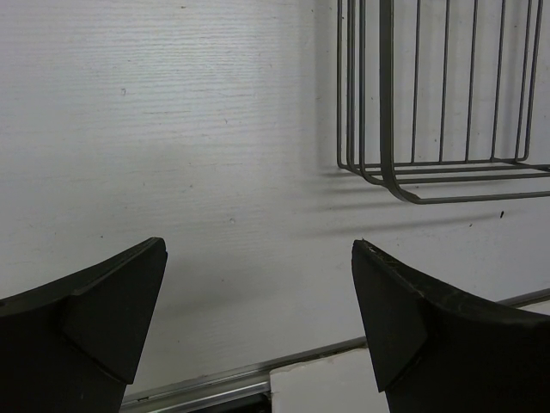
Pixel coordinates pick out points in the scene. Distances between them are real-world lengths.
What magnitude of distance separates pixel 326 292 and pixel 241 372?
10.4 cm

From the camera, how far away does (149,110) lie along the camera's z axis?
246 mm

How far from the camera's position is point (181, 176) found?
259mm

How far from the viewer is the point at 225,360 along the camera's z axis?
0.959 ft

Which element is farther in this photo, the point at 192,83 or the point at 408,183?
the point at 408,183

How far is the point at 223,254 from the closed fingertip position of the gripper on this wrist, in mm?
134

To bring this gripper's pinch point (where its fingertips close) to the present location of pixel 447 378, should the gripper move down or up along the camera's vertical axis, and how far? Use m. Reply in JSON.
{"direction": "down", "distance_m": 0.018}

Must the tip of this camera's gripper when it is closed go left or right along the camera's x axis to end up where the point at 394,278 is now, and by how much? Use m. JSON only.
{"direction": "right", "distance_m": 0.042}

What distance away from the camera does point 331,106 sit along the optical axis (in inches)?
11.29

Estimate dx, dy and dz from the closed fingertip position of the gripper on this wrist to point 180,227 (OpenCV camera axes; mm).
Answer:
(-64, -3, 115)

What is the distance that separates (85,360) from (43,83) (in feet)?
0.696

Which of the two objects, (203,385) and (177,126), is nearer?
(177,126)

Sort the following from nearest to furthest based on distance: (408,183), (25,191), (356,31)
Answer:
(25,191) < (356,31) < (408,183)

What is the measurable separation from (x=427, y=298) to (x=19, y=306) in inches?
3.66

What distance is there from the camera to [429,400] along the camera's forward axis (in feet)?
0.260

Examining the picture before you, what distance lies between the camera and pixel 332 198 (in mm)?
300

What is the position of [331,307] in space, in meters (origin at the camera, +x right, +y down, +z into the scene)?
(0.059, 0.092, 0.316)

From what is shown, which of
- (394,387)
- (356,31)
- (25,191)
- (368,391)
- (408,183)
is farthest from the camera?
(368,391)

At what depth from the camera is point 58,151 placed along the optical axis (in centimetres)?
23.3

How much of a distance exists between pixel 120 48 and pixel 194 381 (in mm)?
269

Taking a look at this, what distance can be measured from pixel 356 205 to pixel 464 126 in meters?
0.140

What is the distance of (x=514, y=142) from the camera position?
353 millimetres

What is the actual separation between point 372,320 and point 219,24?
0.233 m

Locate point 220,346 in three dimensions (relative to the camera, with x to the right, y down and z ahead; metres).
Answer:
(-0.041, 0.117, 0.289)

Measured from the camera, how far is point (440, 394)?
7.4cm

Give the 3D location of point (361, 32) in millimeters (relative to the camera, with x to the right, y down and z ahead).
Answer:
(79, -151, 285)

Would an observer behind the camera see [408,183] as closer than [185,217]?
No
